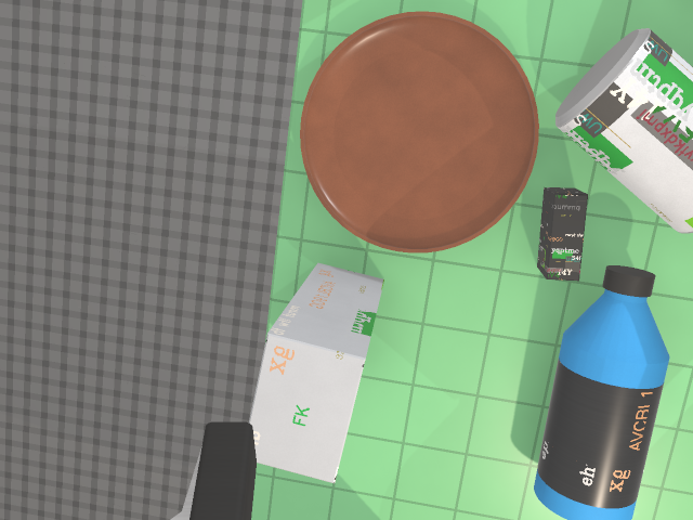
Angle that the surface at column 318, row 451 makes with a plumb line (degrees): 90°
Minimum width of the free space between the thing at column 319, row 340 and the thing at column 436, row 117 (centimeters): 2.5 cm
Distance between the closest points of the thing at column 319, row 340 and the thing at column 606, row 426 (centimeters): 12.6 cm
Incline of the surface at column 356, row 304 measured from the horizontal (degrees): 90°
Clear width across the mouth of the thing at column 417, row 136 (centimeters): 15.4 cm
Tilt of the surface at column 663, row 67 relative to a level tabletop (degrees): 33°
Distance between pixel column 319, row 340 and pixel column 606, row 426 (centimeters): 20.7 cm
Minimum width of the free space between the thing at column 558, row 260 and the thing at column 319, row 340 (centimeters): 10.8 cm
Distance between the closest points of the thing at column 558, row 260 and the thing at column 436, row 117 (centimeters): 1.4 cm
